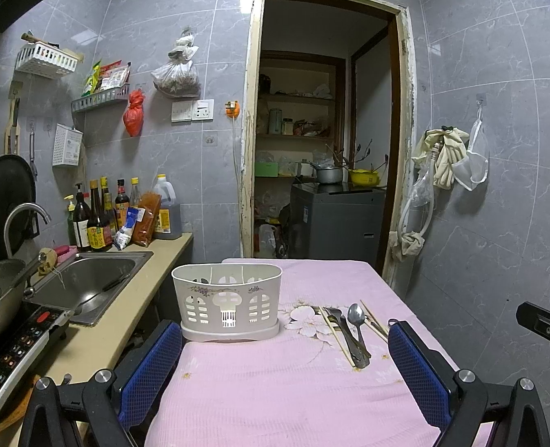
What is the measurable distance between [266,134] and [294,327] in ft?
6.433

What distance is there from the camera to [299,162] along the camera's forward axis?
219.8 cm

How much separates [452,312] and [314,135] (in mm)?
1852

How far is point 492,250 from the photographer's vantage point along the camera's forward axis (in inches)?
24.40

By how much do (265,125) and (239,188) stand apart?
4.500ft

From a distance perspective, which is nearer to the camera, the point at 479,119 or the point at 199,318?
the point at 199,318

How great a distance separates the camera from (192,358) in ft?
1.171

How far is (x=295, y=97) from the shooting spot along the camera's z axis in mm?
2061

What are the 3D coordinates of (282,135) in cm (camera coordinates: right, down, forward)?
(6.4, -79.2, 216.5)

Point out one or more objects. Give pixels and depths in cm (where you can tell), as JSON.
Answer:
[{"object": "sink", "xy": [85, 281], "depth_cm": 70.5}, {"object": "doorway", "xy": [322, 150], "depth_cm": 227.2}, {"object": "pink-covered table", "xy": [281, 395], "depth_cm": 29.1}, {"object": "induction hob", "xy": [12, 354]}, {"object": "white plastic utensil caddy", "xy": [227, 303], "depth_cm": 38.4}, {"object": "spoon", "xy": [357, 318], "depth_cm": 46.0}]

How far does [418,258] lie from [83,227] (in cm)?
146.4

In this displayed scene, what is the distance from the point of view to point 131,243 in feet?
2.802

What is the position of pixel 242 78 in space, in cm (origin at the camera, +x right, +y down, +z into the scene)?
(-13.3, -58.1, 87.7)

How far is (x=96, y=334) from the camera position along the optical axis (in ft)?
1.188

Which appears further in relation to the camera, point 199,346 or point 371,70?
point 371,70

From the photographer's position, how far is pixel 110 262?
2.397 feet

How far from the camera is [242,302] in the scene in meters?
0.389

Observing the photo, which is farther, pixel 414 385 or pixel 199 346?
pixel 199 346
